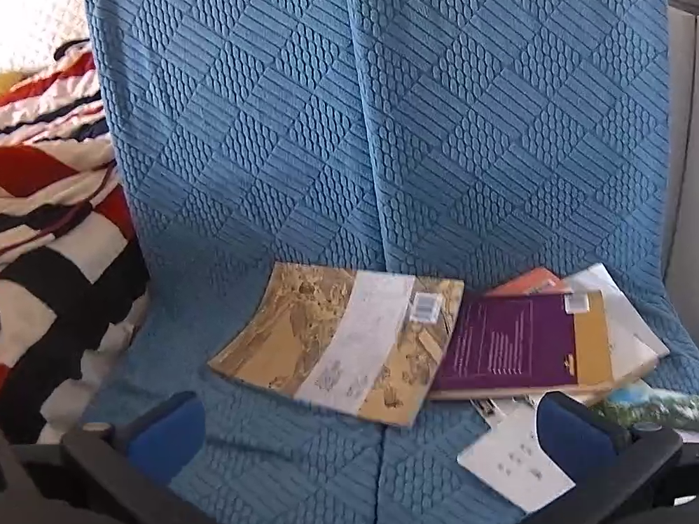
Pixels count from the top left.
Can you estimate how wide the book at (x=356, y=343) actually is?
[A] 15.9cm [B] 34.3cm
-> [A]
